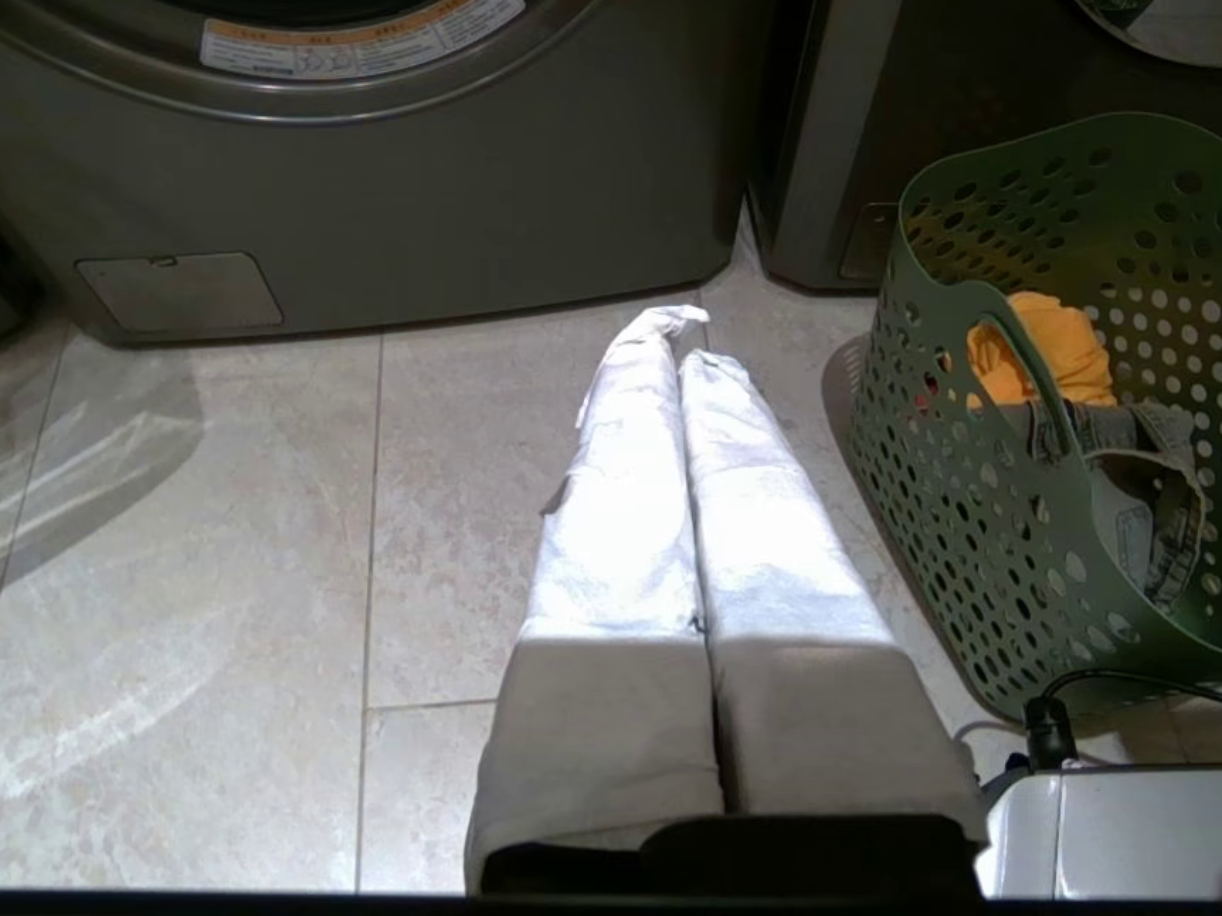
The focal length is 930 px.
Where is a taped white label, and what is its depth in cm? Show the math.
Location: (379, 48)
Edges: (203, 62), (523, 7)
Size in pixels = √((523 − 203)² + (62 − 7)²) = 325 px
Actual size ≈ 24.1 cm
Depth = focal length × actual size / size in pixels = 930 × 24.1 / 325 = 69.0 cm
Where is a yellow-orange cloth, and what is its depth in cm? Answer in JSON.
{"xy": [1059, 329], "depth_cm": 79.5}
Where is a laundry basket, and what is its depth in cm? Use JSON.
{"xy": [1116, 211], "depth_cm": 74.7}
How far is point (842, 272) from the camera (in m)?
0.942
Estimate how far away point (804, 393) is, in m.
0.925
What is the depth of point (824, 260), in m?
0.928
